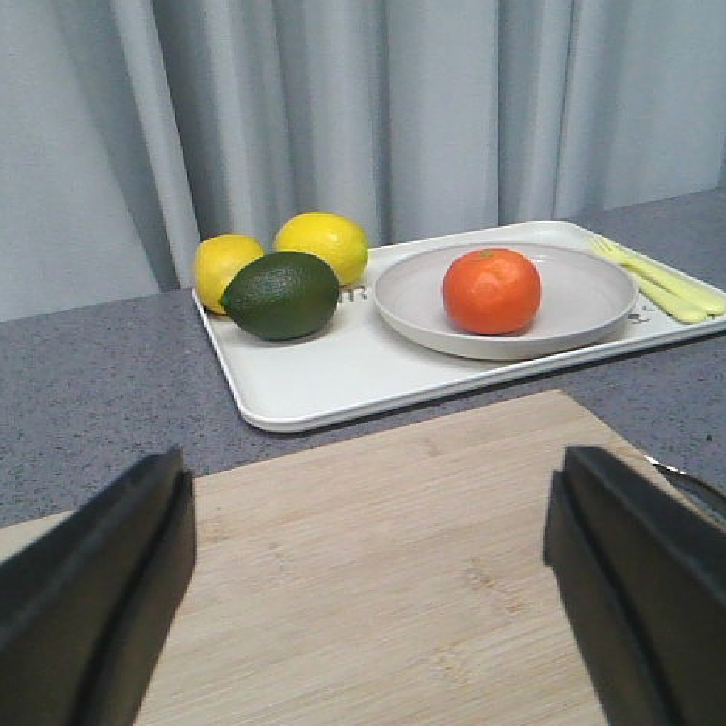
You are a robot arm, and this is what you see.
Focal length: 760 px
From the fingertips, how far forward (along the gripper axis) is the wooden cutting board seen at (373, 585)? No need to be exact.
164 millimeters
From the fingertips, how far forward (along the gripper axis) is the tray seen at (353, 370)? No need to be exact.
377 millimeters
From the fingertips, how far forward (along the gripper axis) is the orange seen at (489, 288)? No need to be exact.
395 millimeters
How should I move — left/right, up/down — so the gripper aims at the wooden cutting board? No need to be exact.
4 millimeters right, 143 millimeters down
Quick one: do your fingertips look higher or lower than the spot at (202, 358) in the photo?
Lower
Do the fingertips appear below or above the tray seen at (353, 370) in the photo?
Below
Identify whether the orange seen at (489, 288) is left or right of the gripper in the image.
Right
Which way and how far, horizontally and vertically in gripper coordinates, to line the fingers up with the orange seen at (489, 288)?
88 millimeters right, 88 millimeters down
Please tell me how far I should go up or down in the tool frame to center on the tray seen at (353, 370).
140 millimeters down
